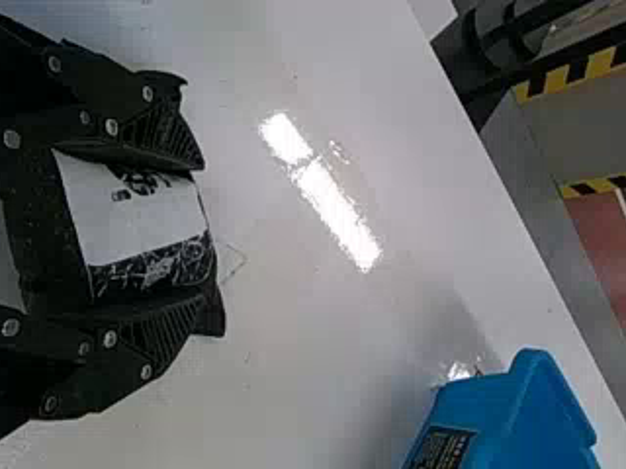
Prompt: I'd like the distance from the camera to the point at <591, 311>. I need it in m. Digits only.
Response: 2.37

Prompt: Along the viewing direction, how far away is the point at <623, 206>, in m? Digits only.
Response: 2.91

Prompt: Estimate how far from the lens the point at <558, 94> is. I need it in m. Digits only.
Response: 1.99

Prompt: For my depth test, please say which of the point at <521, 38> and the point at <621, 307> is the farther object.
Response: point at <621, 307>

